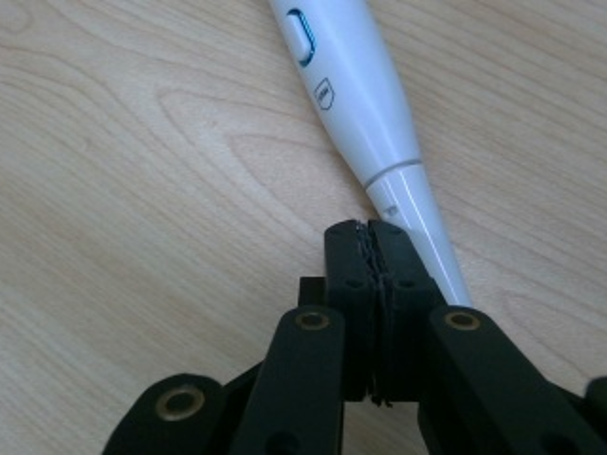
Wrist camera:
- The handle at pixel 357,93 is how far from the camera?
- 0.10 meters from the camera.
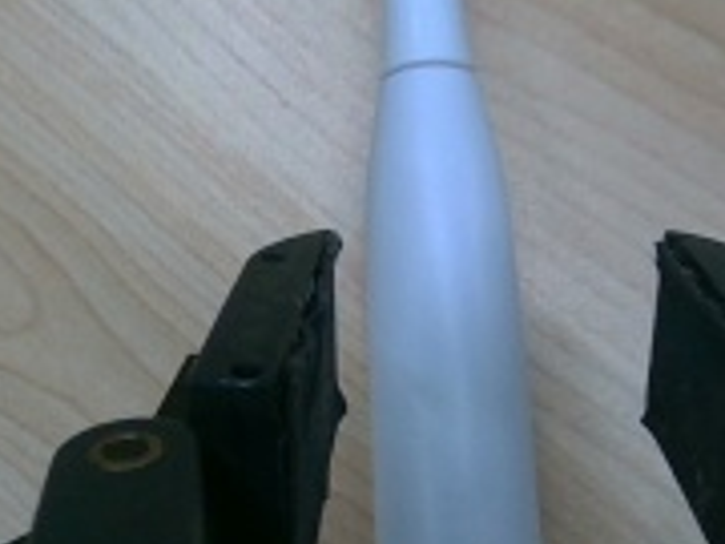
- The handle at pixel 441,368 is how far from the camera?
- 0.13 meters from the camera.
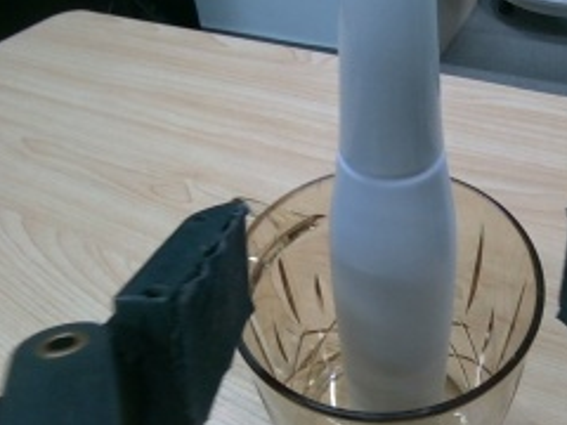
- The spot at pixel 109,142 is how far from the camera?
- 0.37 meters from the camera.
